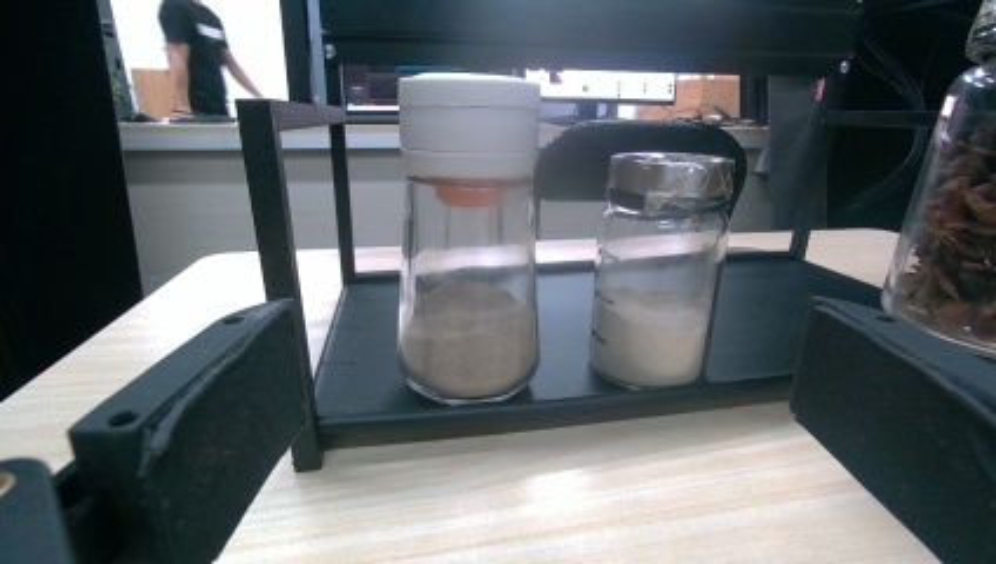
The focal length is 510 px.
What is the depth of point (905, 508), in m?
0.081
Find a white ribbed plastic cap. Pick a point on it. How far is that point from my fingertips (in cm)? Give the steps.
Where the fingertips would meet: at (541, 317), depth ≈ 11.4 cm
White ribbed plastic cap: at (468, 128), depth ≈ 21.2 cm
Ahead = object depth - fingertip depth = 21.2 - 11.4 = 9.8 cm
Right of the fingertips ≈ -2.2 cm
Down from the fingertips ≈ -7.2 cm
Distance = √(ahead² + right² + down²) = √(9.8² + (-2.2)² + (-7.2)²) = 12.4 cm
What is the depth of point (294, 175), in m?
1.679
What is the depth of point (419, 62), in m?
0.410
